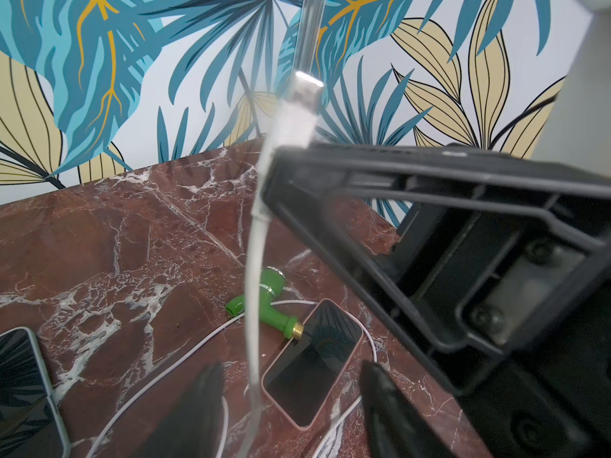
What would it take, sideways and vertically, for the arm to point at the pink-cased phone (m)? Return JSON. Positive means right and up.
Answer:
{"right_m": 0.01, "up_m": -0.23}
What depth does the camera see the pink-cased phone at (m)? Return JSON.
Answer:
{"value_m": 0.29}
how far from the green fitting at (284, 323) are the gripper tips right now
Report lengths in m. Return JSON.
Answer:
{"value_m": 0.25}
